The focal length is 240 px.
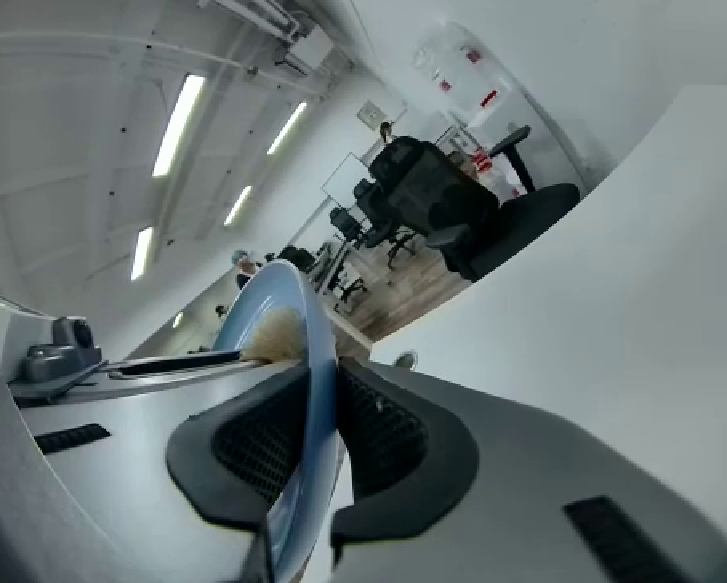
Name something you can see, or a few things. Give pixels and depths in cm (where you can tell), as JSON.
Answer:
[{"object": "plate", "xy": [314, 362], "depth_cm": 10.3}, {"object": "sponge", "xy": [271, 338]}]

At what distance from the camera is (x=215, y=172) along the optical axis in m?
3.69

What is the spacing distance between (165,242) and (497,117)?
5445 millimetres

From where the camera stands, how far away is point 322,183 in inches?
183.61

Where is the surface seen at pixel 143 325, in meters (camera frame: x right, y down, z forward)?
(-4.008, 0.834, 3.489)

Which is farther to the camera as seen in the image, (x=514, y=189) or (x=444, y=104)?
(x=444, y=104)

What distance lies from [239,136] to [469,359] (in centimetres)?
478.3

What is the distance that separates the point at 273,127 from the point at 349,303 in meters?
3.52

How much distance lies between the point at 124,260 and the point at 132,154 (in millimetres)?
2471

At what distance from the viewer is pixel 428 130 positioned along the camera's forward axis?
2281mm

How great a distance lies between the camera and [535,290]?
33.3 centimetres

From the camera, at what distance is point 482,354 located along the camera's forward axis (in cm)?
34.3

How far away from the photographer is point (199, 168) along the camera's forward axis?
3.18 meters

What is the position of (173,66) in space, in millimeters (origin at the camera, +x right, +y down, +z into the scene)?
(-1988, -2332, 1395)

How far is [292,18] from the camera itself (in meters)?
1.38

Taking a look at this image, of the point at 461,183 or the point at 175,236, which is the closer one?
the point at 461,183

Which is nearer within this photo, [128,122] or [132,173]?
[128,122]

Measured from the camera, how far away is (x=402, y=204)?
1.12m
